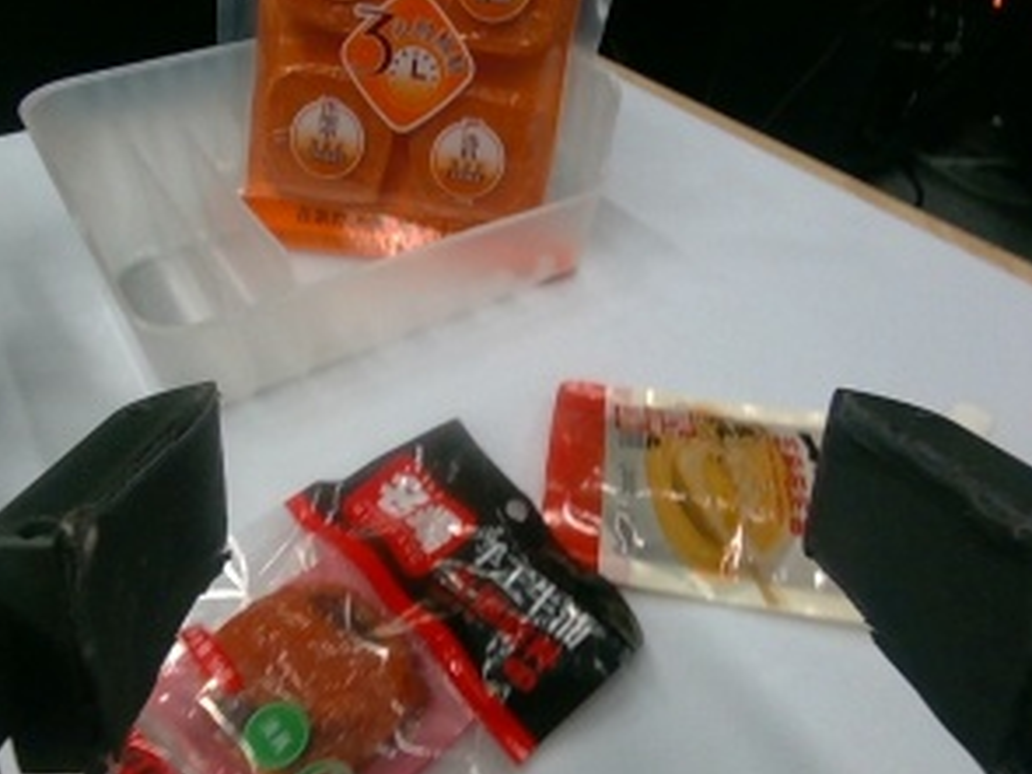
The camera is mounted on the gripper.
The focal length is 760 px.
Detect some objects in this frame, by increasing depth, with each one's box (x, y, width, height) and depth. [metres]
1. red yellow snack packet: [542, 382, 319, 241]; 0.264 m
2. translucent plastic bin: [21, 42, 598, 357]; 0.369 m

